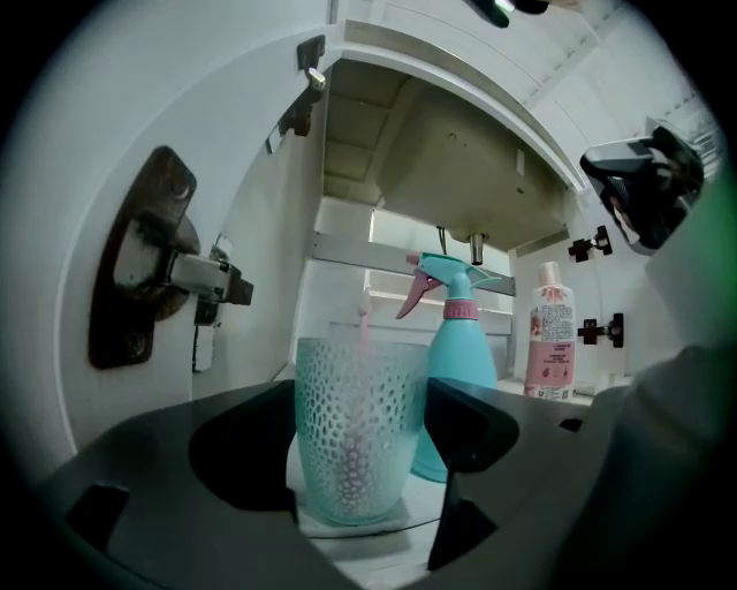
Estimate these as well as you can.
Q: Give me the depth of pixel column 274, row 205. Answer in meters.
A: About 0.183 m
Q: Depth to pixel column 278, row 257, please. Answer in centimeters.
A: About 24.2 cm
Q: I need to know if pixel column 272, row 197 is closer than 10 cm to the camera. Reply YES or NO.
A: NO
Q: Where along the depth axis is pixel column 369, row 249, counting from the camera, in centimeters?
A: About 52.7 cm
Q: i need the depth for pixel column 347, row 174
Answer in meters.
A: About 0.441 m
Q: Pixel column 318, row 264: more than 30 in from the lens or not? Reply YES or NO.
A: NO
